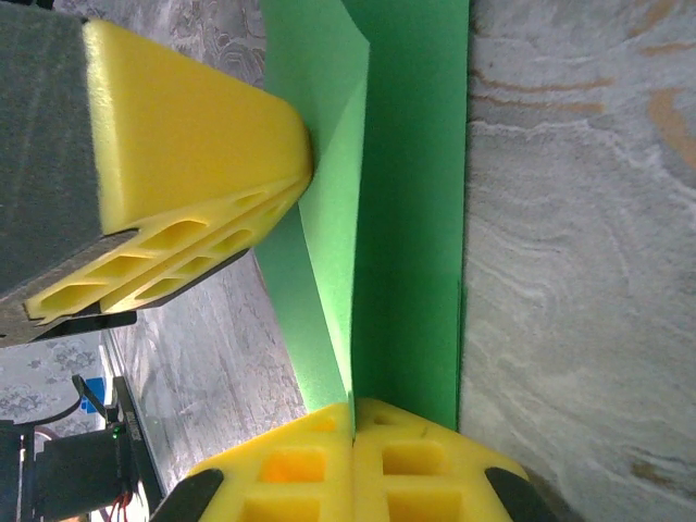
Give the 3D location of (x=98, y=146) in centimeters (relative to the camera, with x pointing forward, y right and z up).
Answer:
(6.6, -3.9, 1.8)

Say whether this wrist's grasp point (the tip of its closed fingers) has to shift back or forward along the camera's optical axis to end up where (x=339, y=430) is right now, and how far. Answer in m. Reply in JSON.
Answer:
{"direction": "back", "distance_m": 0.017}

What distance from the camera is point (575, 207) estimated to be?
0.065 m

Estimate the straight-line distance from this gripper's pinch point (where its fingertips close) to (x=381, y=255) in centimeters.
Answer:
3.8

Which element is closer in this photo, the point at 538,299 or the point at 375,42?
the point at 538,299

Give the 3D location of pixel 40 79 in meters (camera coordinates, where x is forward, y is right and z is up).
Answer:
(0.067, -0.049, 0.029)

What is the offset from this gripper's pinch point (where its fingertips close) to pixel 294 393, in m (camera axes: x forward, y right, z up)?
(0.045, -0.019, -0.007)

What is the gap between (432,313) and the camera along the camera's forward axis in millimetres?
87

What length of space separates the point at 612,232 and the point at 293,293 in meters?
0.092

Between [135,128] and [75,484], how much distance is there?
372 millimetres

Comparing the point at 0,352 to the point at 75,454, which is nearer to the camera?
the point at 75,454

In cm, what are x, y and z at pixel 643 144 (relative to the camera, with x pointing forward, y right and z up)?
(5.7, 4.0, 1.6)

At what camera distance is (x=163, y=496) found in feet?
0.973

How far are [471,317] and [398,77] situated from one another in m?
0.055

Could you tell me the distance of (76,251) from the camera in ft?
0.217

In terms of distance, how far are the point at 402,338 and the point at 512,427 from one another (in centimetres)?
2.9

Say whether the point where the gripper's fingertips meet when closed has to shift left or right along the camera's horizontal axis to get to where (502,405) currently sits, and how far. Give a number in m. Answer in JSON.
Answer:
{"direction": "right", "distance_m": 0.026}

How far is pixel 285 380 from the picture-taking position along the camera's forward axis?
142mm

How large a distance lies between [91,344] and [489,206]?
692 mm

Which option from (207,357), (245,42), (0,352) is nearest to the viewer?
(245,42)

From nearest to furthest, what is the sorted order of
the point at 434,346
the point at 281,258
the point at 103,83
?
the point at 103,83
the point at 434,346
the point at 281,258

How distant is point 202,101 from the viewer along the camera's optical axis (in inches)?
2.93

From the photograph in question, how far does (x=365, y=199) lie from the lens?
0.104 metres

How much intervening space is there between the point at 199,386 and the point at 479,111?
199 millimetres

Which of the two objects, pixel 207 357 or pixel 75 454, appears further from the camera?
pixel 75 454

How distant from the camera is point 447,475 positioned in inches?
2.59

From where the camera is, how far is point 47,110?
67 mm
